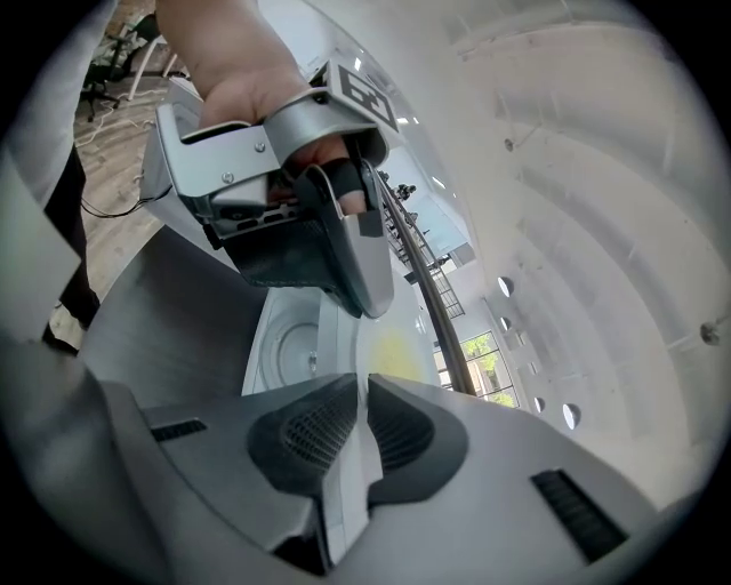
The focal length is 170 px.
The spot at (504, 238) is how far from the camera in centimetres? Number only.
351.7
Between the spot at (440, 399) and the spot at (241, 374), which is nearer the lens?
spot at (440, 399)
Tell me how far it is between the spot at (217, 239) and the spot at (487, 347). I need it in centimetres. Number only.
659.0
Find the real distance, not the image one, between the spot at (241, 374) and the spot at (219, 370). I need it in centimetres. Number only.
4.0
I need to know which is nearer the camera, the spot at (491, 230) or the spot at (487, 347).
spot at (491, 230)
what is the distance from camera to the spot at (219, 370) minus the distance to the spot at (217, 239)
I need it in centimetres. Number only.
11.8
